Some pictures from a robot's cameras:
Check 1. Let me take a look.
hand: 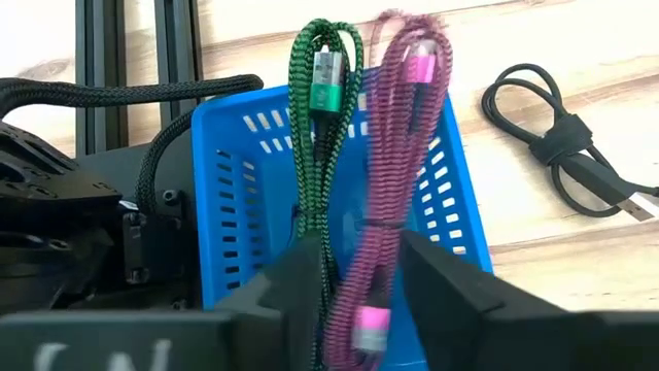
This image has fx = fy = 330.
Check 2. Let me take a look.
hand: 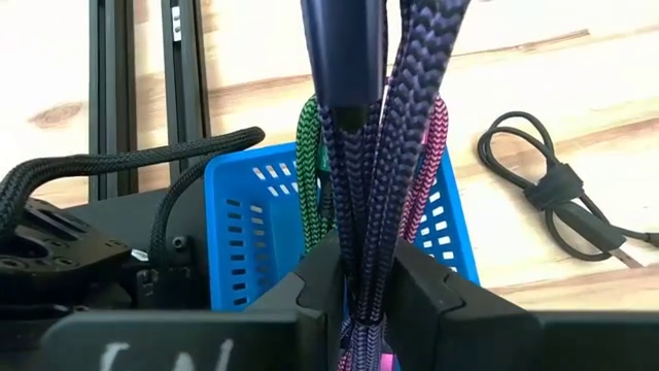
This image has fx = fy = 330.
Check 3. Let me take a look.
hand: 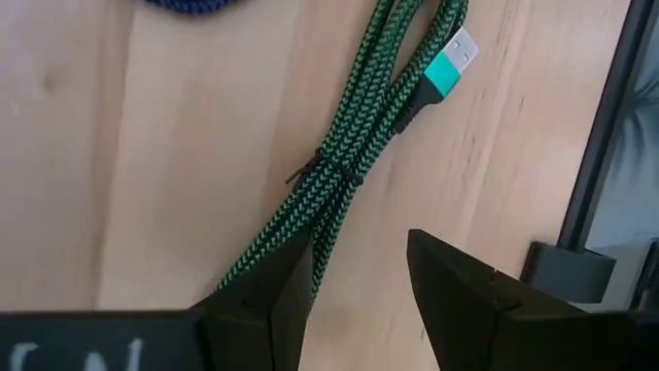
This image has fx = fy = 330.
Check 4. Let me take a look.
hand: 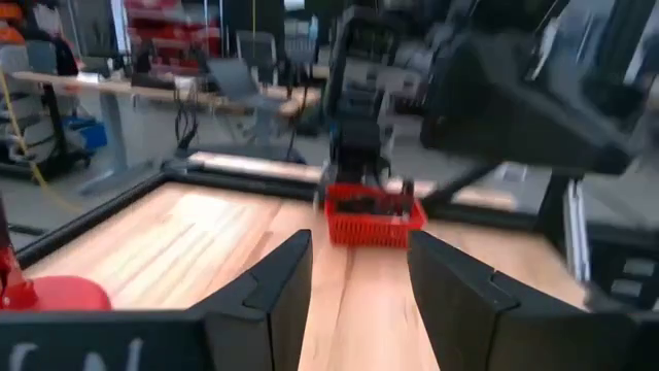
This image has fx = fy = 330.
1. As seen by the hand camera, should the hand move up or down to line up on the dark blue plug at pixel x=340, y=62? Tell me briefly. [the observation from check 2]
Should be up.
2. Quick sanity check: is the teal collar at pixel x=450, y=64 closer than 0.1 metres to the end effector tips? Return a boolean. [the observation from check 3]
true
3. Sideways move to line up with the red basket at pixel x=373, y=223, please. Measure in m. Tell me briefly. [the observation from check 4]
Should be 0.049 metres right.
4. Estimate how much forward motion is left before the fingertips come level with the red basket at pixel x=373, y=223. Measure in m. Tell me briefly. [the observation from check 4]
0.351 metres more.
